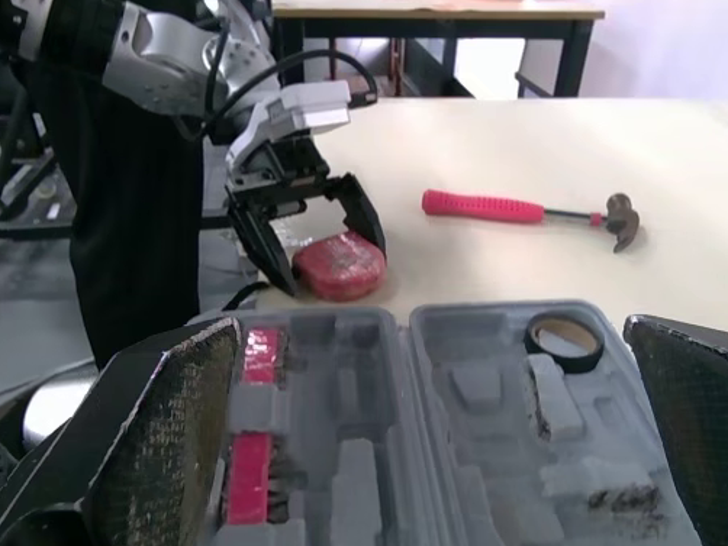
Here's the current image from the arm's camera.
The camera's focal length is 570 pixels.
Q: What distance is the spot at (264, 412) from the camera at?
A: Roughly 26.5 cm.
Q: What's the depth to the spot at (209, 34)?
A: Roughly 40.9 cm.
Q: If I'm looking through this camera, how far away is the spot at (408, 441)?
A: Roughly 25.8 cm.
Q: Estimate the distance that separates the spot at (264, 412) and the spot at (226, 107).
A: Roughly 22.3 cm.
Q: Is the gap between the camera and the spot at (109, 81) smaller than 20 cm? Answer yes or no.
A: No.
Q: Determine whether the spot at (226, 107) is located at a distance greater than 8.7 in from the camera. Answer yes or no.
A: Yes.
